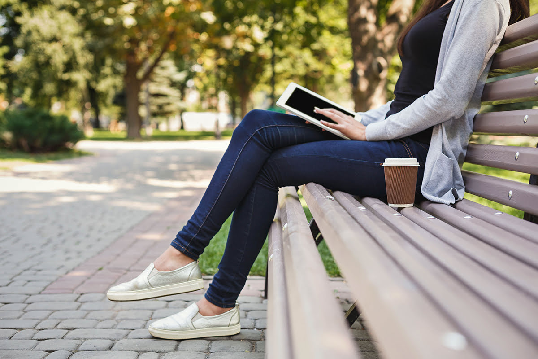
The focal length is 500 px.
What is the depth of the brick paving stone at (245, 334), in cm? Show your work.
Edges: (231, 336), (263, 337)
Physical size ≈ 15.8 cm
Size in pixels = sqrt((263 - 231)^2 + (337 - 336)^2) = 32 px
Distance = focal length * physical size / size in pixels = 500 * 15.8 / 32 = 246.9 cm
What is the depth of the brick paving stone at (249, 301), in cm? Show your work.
Edges: (237, 300), (264, 301)
Physical size ≈ 16.8 cm
Size in pixels = sqrt((264 - 237)^2 + (301 - 300)^2) = 27 px
Distance = focal length * physical size / size in pixels = 500 * 16.8 / 27 = 311.1 cm
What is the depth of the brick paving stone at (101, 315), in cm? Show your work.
Edges: (87, 315), (115, 315)
Physical size ≈ 15.8 cm
Size in pixels = 115 - 87 = 28 px
Distance = focal length * physical size / size in pixels = 500 * 15.8 / 28 = 282.1 cm
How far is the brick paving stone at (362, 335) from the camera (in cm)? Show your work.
Edges: (352, 335), (370, 335)
Physical size ≈ 9.0 cm
Size in pixels = 370 - 352 = 18 px
Distance = focal length * physical size / size in pixels = 500 * 9.0 / 18 = 250.0 cm
